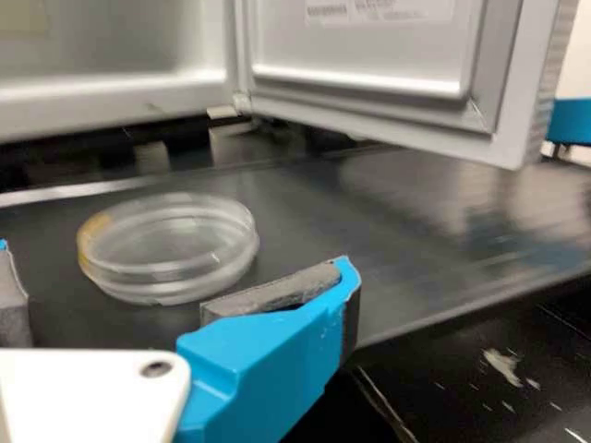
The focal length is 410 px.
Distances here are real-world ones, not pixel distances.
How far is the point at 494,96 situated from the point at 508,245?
9.3 centimetres

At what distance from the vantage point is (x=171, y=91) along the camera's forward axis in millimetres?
452

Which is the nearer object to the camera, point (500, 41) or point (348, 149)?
point (500, 41)

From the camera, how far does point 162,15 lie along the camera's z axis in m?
0.55

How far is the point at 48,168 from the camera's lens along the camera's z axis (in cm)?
39.2

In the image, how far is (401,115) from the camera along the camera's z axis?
320 millimetres

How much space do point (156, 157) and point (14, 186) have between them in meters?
0.13

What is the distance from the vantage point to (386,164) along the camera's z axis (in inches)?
16.20

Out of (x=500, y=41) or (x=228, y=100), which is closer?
(x=500, y=41)

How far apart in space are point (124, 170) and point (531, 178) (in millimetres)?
374

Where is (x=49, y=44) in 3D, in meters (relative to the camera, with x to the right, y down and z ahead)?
(-0.347, -0.248, 0.596)

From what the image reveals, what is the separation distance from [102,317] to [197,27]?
0.42 metres

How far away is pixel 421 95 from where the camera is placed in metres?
0.30

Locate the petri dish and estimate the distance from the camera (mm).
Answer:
[167,244], 254 mm

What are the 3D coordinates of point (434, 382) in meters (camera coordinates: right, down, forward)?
(0.125, 0.144, 0.366)

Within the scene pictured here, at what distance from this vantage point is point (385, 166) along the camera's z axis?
15.96 inches

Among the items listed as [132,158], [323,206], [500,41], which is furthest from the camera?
[132,158]

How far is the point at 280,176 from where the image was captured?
38.4 centimetres
